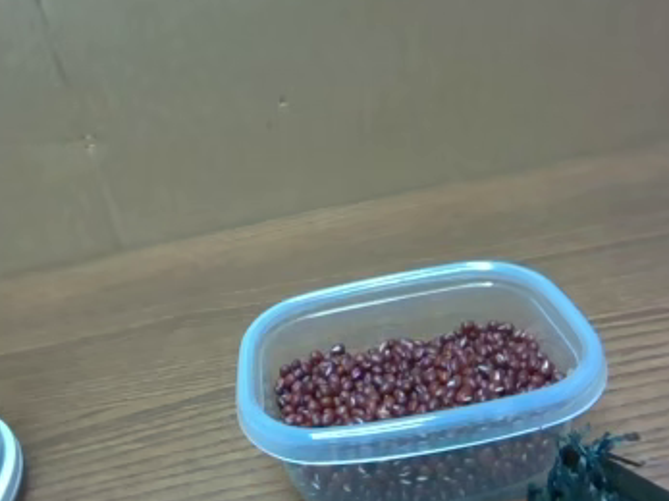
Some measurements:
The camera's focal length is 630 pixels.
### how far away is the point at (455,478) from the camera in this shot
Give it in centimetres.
27.8

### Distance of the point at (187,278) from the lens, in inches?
21.8

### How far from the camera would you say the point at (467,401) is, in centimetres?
30.3

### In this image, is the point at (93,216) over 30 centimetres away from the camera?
Yes.

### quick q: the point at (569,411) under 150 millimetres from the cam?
No.

